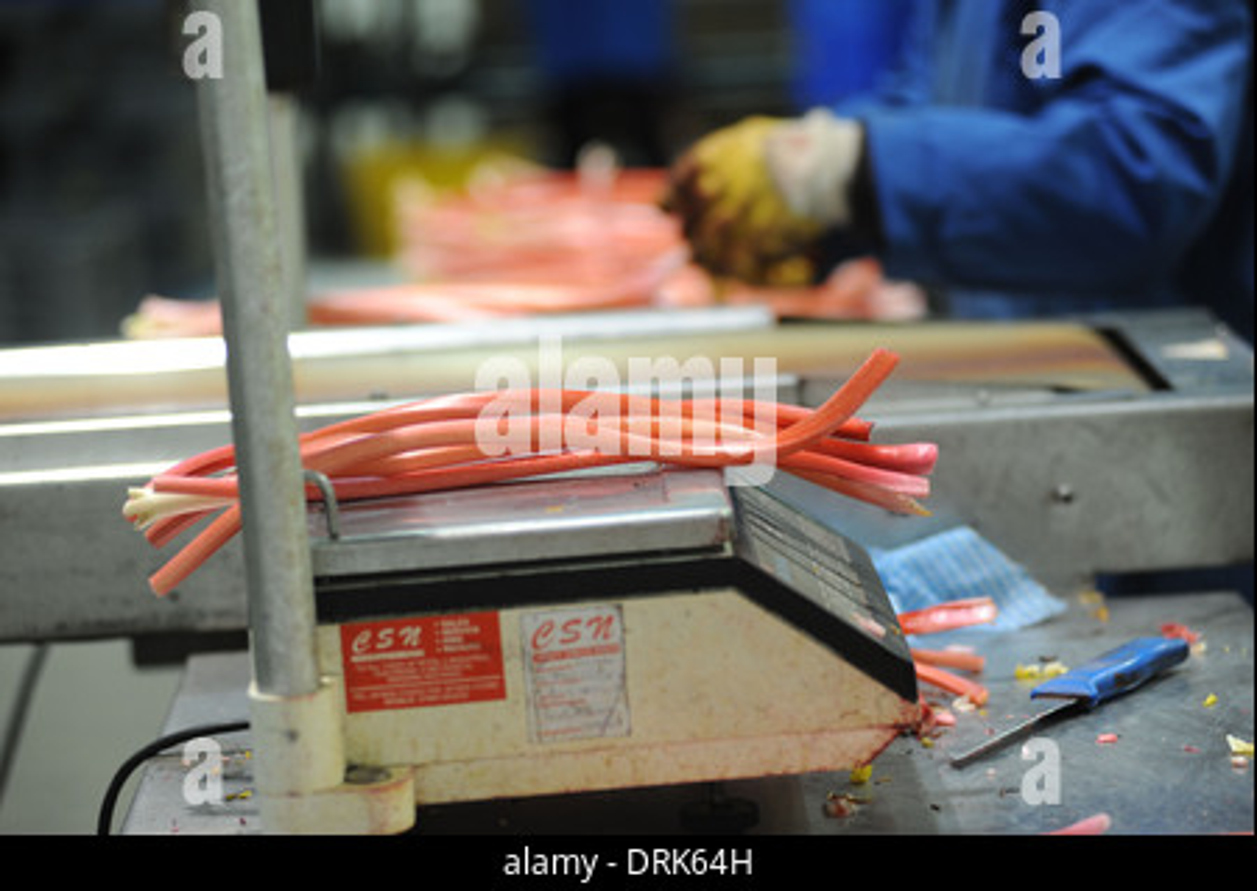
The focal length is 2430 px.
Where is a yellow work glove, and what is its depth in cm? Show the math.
Position in the image: (763, 194)
Endpoints: (691, 249), (858, 127)
Size in the image = sqrt((858 - 691)^2 + (249 - 127)^2) = 207 px
Physical size ≈ 19.2 cm
Distance = focal length * physical size / size in the image = 2430 * 19.2 / 207 = 225.4 cm
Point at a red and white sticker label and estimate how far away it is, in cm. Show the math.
Position in the image: (423, 663)
Endpoints: (344, 668), (501, 654)
Size in the image = sqrt((501 - 344)^2 + (668 - 654)^2) = 158 px
Physical size ≈ 7.7 cm
Distance = focal length * physical size / size in the image = 2430 * 7.7 / 158 = 118.4 cm
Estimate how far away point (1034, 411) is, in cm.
160.5
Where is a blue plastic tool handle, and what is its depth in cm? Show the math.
Position in the image: (1115, 671)
Endpoints: (1032, 696), (1185, 643)
Size in the image = sqrt((1185 - 1032)^2 + (696 - 643)^2) = 162 px
Physical size ≈ 9.5 cm
Distance = focal length * physical size / size in the image = 2430 * 9.5 / 162 = 142.5 cm
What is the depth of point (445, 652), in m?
1.189
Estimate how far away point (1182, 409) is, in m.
1.605
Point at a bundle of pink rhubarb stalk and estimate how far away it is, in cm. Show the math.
Position in the image: (548, 451)
Endpoints: (129, 495), (928, 445)
Size in the image = sqrt((928 - 129)^2 + (495 - 445)^2) = 801 px
Physical size ≈ 41.7 cm
Distance = focal length * physical size / size in the image = 2430 * 41.7 / 801 = 126.5 cm
